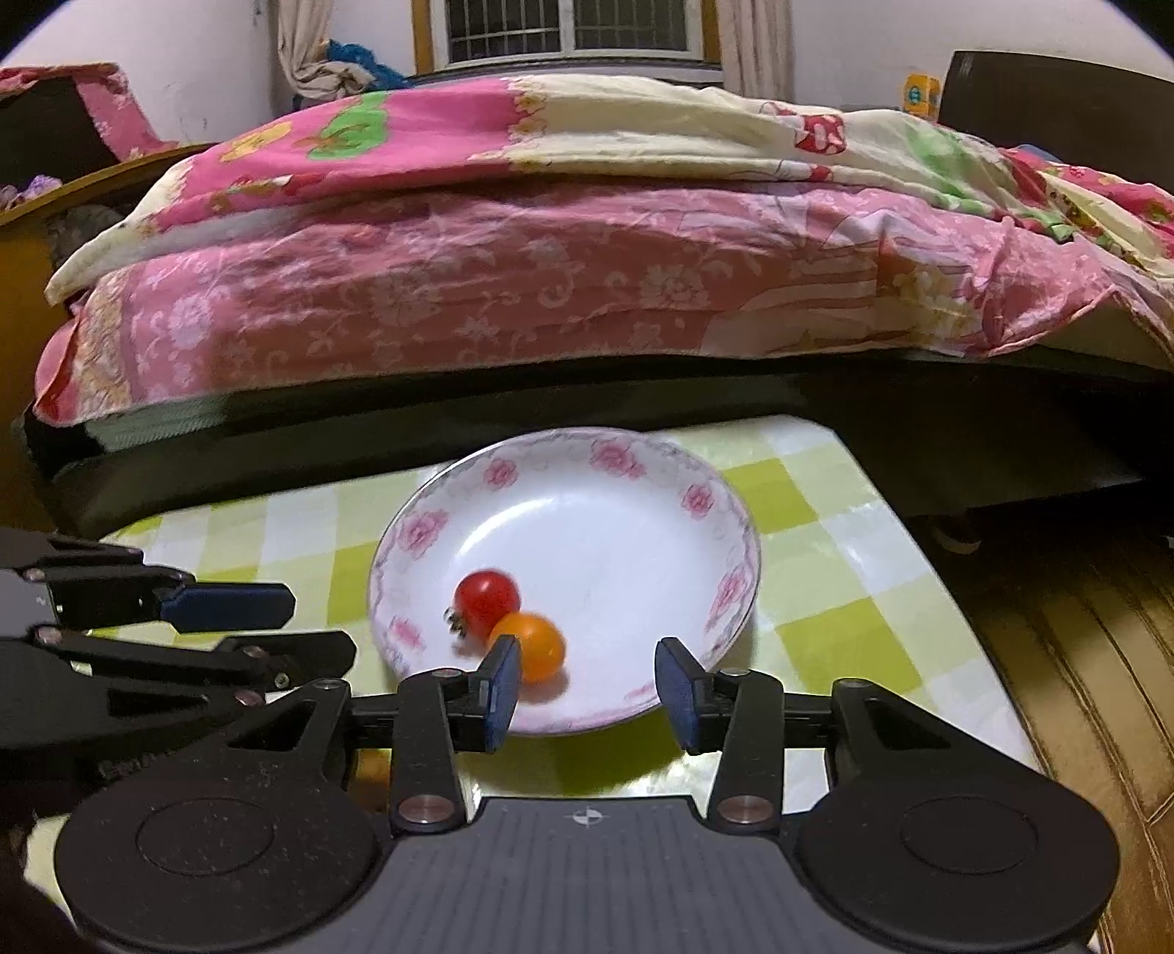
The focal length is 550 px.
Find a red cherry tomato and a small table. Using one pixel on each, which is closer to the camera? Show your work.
Red cherry tomato: pixel (487, 601), depth ≈ 23.2 cm
Small table: pixel (844, 580), depth ≈ 25.5 cm
Depths: 23.2 < 25.5
Closer to the camera: red cherry tomato
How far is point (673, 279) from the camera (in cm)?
30.3
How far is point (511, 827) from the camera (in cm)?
5.4
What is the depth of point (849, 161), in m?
0.319
